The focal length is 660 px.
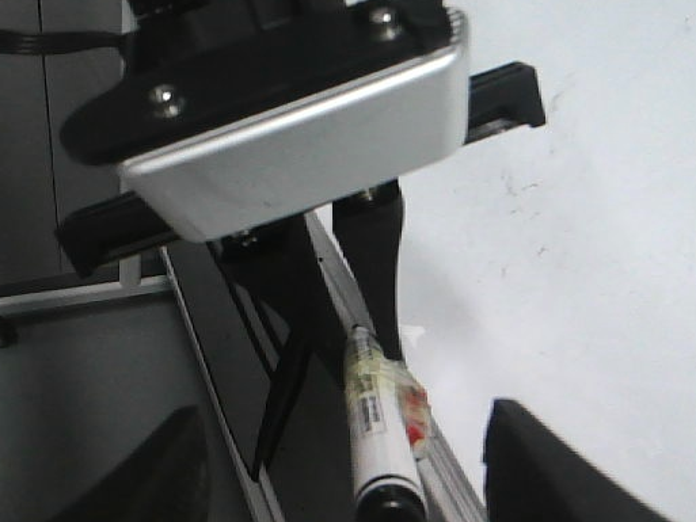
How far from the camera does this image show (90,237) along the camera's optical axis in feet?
0.702

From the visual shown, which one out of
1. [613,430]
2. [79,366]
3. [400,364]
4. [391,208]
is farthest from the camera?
[79,366]

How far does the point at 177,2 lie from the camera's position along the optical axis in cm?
17.0

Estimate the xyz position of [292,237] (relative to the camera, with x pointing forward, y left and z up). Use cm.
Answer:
(21.3, 1.8, 0.7)

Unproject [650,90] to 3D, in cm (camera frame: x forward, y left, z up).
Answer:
(33.5, -15.1, 8.5)

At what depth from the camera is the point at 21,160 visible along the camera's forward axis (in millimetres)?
1123

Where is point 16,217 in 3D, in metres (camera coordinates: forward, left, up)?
(1.197, 0.589, 0.077)

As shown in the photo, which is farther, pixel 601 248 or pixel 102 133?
pixel 601 248

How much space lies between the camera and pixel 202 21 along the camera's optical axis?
158 millimetres

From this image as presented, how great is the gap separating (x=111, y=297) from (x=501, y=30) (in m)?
1.176

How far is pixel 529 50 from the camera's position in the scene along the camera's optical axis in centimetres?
37.9

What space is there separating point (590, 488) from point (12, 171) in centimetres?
121.7

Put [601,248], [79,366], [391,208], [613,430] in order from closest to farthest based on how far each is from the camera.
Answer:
[391,208] < [613,430] < [601,248] < [79,366]

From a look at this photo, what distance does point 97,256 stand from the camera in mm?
217

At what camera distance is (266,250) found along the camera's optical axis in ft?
0.673

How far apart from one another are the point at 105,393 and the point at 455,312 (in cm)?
106.8

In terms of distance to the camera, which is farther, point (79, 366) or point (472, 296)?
point (79, 366)

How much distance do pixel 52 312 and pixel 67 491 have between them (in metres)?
0.396

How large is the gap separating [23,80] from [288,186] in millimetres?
1053

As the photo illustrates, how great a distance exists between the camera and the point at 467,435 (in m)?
0.308

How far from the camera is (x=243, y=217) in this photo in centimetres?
13.0

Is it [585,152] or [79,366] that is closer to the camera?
[585,152]

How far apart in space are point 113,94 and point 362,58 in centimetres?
5.1
